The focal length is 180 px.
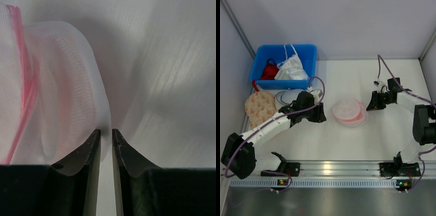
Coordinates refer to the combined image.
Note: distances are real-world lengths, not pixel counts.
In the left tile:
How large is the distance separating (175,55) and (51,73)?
10.4cm

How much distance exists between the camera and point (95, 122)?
0.471 feet

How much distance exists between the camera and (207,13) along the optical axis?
12.1cm

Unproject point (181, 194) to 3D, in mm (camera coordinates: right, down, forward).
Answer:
(13, 15, 31)

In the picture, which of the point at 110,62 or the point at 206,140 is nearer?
the point at 206,140

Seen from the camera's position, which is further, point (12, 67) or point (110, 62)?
point (110, 62)

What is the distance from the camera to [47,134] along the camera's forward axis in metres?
0.153

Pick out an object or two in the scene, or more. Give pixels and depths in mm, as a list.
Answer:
- table (182, 76): 143 mm

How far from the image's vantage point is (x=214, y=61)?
0.127 m

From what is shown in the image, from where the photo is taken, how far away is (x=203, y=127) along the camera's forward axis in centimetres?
14.4

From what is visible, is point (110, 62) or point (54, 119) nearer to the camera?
point (54, 119)

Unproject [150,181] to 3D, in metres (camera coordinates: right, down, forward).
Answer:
(0.008, 0.015, 0.035)

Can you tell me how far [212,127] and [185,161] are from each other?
0.139 ft

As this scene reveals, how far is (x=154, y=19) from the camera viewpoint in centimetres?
14.0

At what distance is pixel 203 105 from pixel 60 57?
0.124 metres

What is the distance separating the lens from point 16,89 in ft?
0.479

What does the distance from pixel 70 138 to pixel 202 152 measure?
0.378ft

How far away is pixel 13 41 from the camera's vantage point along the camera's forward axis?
13.9 centimetres
